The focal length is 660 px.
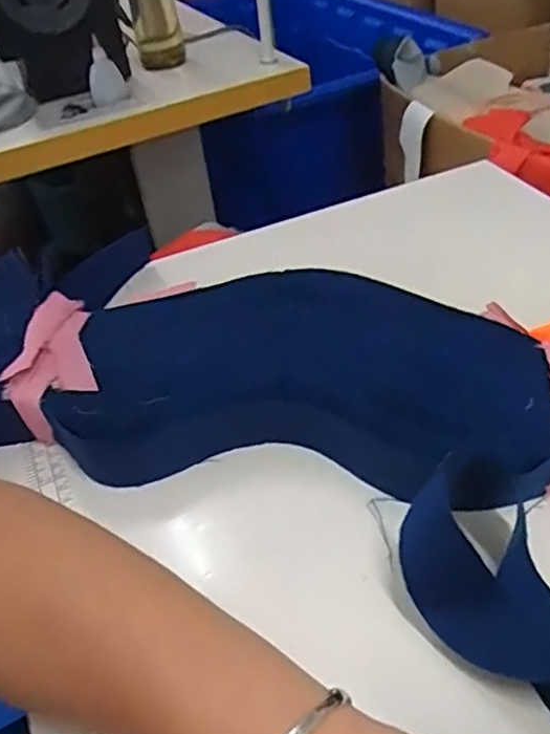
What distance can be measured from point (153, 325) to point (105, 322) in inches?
1.37

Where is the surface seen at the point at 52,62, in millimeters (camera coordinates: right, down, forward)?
(-292, -401, 871)

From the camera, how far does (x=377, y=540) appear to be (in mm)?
365

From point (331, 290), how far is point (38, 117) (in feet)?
2.104

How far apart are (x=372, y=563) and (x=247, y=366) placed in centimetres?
14.5

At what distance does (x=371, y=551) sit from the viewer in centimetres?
36.1

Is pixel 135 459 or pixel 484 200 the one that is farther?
pixel 484 200

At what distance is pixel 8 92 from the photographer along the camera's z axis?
901 mm

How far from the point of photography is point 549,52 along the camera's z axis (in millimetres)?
1255

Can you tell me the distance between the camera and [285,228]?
0.614 m

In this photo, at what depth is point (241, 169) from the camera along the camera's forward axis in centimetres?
129.0

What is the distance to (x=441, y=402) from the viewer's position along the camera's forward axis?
14.88 inches

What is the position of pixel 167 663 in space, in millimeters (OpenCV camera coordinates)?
(-40, 111, 250)

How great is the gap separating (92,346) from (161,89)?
26.13 inches

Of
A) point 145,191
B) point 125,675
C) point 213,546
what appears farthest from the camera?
point 145,191

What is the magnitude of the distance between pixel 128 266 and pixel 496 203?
0.343 m

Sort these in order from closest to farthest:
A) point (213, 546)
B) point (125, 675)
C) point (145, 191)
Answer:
point (125, 675), point (213, 546), point (145, 191)

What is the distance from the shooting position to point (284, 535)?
375 mm

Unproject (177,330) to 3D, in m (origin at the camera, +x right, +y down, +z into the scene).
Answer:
(-0.067, -0.025, 0.453)

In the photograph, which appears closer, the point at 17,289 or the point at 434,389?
the point at 434,389

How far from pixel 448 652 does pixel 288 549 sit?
0.101 meters

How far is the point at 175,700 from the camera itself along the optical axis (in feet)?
0.795

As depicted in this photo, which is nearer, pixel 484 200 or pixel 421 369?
pixel 421 369
